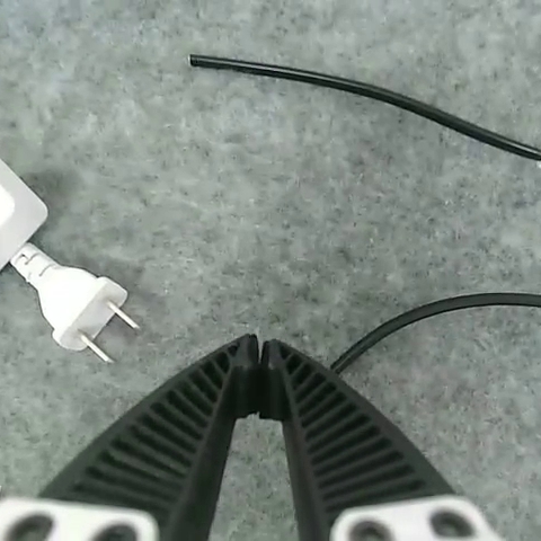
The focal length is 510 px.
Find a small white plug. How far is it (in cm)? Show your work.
Location: (78, 301)
Opposite edges: (54, 339), (85, 270)
Apparent size = √((85 - 54)² + (339 - 270)²) = 76 px
Physical size ≈ 2.3 cm
Depth = focal length × physical size / apparent size = 510 × 2.3 / 76 = 15.4 cm
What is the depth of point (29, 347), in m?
0.168
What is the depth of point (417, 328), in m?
0.173
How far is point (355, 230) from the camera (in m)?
0.179
